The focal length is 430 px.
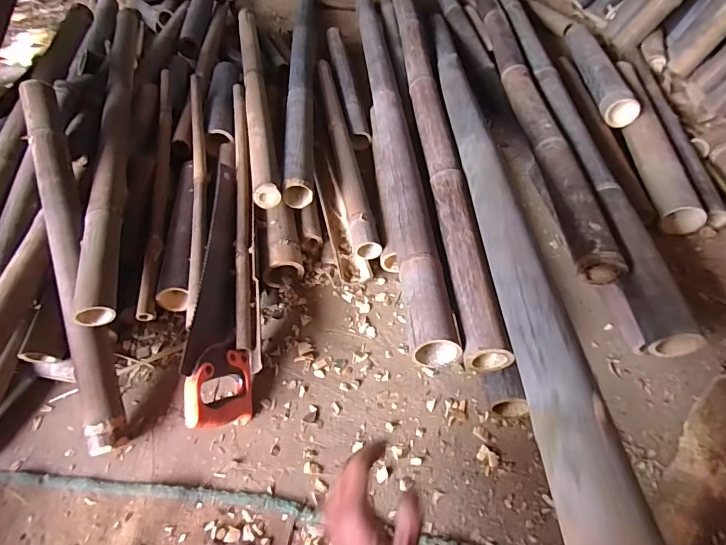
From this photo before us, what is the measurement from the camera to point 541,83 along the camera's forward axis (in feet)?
3.408

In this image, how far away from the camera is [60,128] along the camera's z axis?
724 millimetres

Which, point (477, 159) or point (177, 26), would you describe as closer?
point (477, 159)

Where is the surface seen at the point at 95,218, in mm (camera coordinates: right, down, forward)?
(-438, -90, 674)

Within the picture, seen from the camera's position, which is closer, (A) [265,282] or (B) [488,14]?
(A) [265,282]

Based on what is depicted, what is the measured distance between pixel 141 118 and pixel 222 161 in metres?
0.206

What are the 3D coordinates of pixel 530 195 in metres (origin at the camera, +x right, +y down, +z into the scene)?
(0.364, -0.173, 0.964)

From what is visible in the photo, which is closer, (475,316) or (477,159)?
(475,316)

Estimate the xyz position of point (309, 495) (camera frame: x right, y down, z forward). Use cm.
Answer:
(-7.6, 29.9, 61.3)

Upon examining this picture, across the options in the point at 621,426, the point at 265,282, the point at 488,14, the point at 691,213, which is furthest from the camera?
the point at 488,14

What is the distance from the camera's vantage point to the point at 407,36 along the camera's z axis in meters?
1.191

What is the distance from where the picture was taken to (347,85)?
1.171 meters

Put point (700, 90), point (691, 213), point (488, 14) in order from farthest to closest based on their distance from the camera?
1. point (488, 14)
2. point (700, 90)
3. point (691, 213)

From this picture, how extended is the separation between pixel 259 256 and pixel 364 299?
0.687ft

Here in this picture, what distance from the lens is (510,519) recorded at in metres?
0.606

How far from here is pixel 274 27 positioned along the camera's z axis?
57.42 inches

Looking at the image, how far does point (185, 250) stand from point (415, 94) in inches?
25.98

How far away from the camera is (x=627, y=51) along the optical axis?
51.00 inches

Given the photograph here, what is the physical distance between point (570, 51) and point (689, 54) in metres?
0.296

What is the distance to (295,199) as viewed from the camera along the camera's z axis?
847 millimetres

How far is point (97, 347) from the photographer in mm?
623

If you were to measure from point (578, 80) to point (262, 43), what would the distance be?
94.3cm

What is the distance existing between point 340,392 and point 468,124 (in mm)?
547
